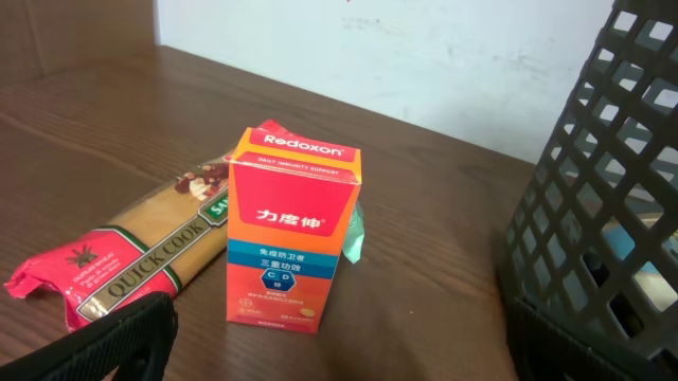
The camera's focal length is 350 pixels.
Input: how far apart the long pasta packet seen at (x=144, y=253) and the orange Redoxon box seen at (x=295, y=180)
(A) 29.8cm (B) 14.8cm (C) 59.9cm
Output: B
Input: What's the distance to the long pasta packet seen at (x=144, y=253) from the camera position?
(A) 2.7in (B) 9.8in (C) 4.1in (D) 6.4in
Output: B
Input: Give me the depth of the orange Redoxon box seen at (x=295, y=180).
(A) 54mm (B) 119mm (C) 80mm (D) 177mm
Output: D
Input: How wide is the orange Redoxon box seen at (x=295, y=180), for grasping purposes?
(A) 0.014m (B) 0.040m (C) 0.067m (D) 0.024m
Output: C
